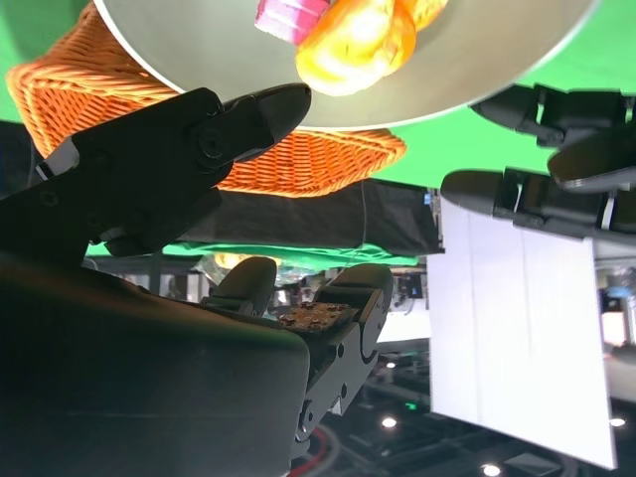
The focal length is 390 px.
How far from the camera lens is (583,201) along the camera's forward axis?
19.9 cm

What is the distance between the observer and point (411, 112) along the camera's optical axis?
10.12 inches

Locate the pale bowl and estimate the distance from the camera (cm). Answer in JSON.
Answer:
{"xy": [497, 60], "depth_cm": 20.9}

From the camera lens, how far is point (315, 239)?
1.000 metres

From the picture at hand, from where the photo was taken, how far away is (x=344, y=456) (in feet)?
13.579

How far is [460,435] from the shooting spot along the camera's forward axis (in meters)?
4.350

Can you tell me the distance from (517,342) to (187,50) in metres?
2.341

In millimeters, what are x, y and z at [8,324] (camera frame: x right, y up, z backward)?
(-37, -10, -44)

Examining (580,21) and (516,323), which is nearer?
(580,21)

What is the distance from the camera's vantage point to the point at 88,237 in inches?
2.58

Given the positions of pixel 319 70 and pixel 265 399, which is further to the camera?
pixel 319 70

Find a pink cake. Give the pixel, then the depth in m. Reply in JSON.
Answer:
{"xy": [289, 15], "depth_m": 0.187}

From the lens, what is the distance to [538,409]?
2.019m

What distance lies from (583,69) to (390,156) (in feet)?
0.688

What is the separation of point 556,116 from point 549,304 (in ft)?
6.970

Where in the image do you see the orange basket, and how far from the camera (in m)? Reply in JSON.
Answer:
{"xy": [299, 164], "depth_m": 0.473}

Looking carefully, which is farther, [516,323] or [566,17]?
[516,323]

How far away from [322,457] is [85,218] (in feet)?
15.515

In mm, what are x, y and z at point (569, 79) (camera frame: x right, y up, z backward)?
(248, 159, -383)

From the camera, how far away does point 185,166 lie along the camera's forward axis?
0.078 metres

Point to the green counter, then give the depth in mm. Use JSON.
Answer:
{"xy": [447, 139], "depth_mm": 531}
